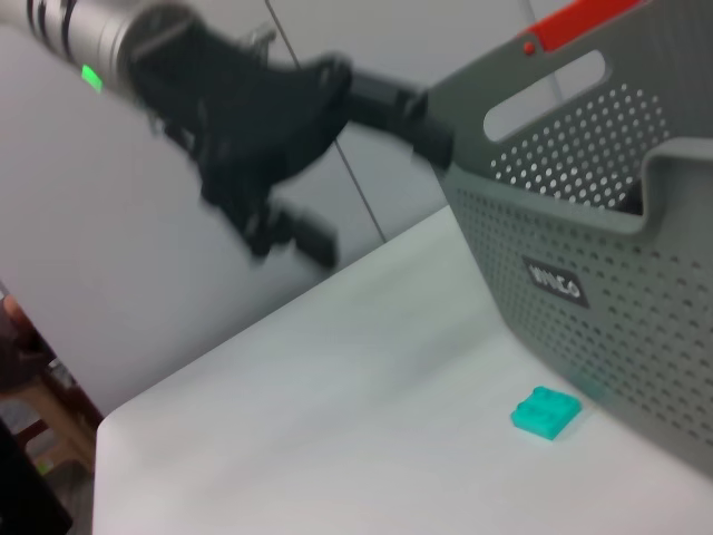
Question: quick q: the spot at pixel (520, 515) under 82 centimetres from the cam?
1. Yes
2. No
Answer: 1

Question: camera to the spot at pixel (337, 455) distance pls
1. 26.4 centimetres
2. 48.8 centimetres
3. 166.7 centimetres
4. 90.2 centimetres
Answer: 2

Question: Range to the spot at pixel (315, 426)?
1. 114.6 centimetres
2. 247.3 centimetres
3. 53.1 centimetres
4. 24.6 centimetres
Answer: 3

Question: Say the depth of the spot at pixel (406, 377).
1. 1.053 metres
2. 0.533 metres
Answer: 2

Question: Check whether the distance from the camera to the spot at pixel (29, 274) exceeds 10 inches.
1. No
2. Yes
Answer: 2

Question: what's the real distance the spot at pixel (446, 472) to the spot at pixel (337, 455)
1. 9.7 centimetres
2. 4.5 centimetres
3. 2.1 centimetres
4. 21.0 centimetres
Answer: 1

